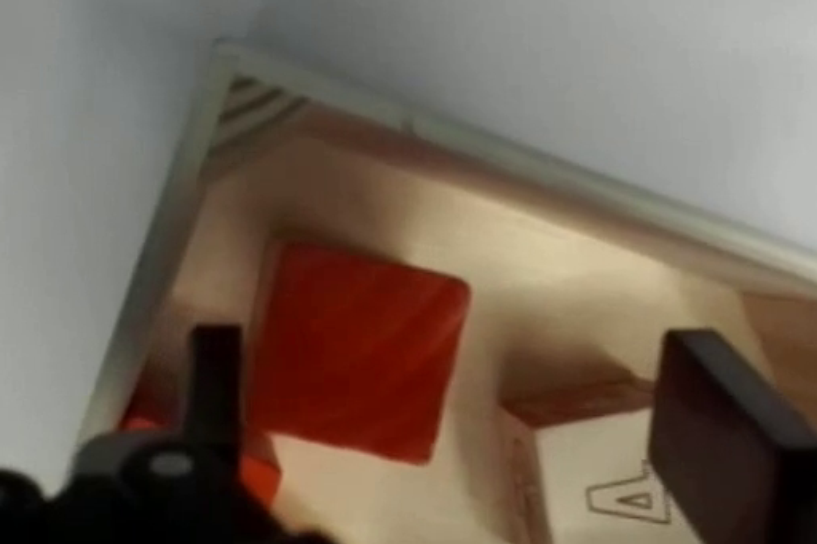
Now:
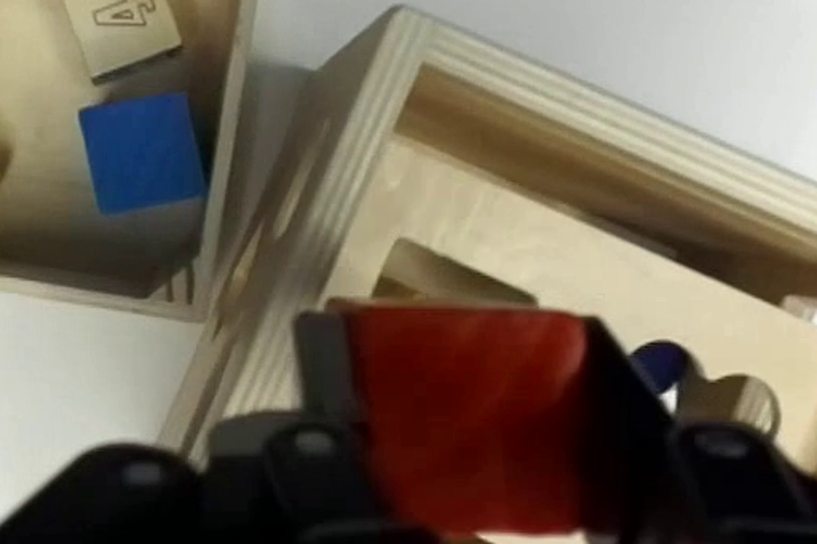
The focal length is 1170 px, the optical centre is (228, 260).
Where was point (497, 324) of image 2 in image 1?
moved
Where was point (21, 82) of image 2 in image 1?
[402, 516]
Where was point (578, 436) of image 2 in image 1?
on the gripper
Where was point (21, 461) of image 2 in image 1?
out of view
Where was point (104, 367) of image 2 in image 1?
out of view
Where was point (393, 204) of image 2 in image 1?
out of view
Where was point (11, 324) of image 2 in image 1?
out of view
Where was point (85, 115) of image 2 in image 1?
out of view
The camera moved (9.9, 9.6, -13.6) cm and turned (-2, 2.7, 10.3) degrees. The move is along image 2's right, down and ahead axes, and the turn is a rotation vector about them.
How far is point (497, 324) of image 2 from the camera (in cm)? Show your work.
Same point in image 1: it moved, so can't triangulate
Depth ≈ 15.8 cm
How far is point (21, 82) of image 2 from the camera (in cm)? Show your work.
Same point in image 1: (402, 516)
Lens distortion: small
Without the rotation = (402, 516) rotated by (2, -2.7, -10.3) degrees = (384, 442)
Shift in x = 384 - 21 = 363 px
Pixels from centre = 384 - 228 = 156 px
Depth = (focal length * move right - pixels from centre * move ahead) / shift = (1170 * 9.9 - 156 * (-13.6)) / 363 = (11583 - (-2121.6)) / 363 = 13704.6 / 363 = 37.8 cm
